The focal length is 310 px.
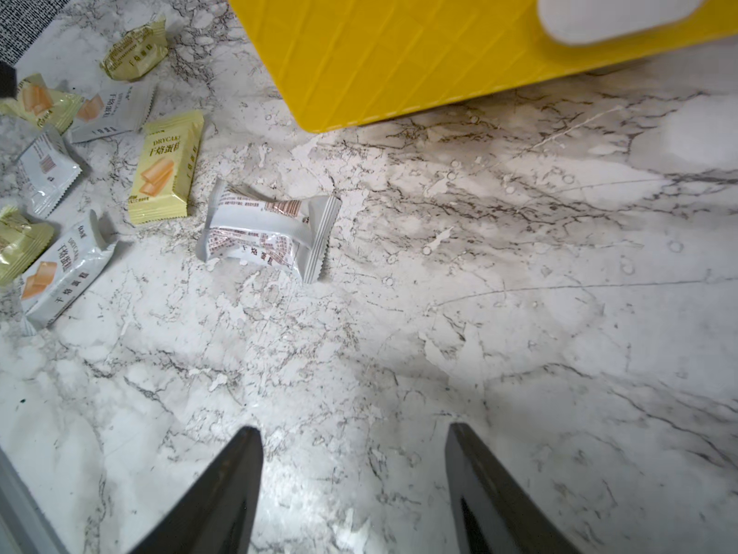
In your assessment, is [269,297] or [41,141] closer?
[269,297]

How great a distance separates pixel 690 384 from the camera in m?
0.137

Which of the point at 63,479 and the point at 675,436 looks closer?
the point at 675,436

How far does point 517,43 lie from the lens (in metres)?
0.089

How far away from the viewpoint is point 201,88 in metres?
0.283

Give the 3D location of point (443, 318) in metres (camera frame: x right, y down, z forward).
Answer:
(0.039, 0.020, 0.166)

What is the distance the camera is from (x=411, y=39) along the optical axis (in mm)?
86

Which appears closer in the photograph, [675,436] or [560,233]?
[675,436]

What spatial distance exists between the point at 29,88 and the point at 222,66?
21.3cm

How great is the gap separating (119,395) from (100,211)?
16.1 cm

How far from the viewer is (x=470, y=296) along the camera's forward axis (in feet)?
0.549

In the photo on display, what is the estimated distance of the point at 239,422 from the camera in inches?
6.74

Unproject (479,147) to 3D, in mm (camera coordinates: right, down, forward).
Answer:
(68, -75, 194)

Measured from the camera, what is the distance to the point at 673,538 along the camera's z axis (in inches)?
4.87

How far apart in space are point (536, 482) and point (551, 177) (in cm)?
14.2

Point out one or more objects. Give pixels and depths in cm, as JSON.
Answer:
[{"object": "white packet", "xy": [267, 229], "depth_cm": 18.4}]

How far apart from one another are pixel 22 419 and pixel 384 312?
0.857 feet

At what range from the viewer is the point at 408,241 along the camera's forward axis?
18.5 cm
